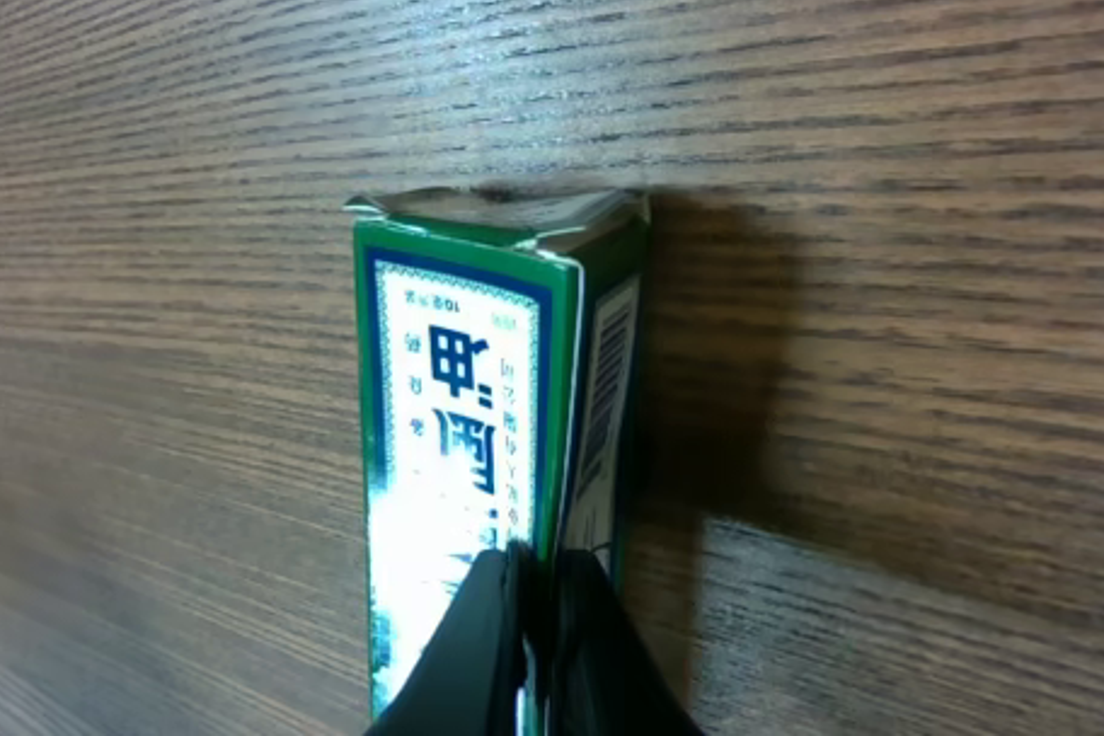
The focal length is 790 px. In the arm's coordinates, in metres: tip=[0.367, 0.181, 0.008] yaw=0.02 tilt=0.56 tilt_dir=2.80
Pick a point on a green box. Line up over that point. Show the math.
Green box: pixel (475, 410)
Where the gripper would land: (607, 519)
Error right in the picture ≈ -0.006 m
Error up in the picture ≈ 0.023 m
Picture right, in the arm's axes = (cos(yaw), sin(yaw)) = (cos(0.02), sin(0.02)) = (1.000, 0.020)
Picture up, in the arm's axes = (-sin(yaw), cos(yaw)) = (-0.020, 1.000)
Move = error right × picture right + error up × picture up = -0.006 × (1.000, 0.020) + 0.023 × (-0.020, 1.000) = (-0.006, 0.023) m
Goal = tip + move = (0.367, 0.181) + (-0.006, 0.023) = (0.361, 0.204) m
Length of the move = √((-0.006)² + 0.023²) = 0.024 m
Lined up to begin with (within 0.02 m)? 0.024 ≥ 0.02, so no
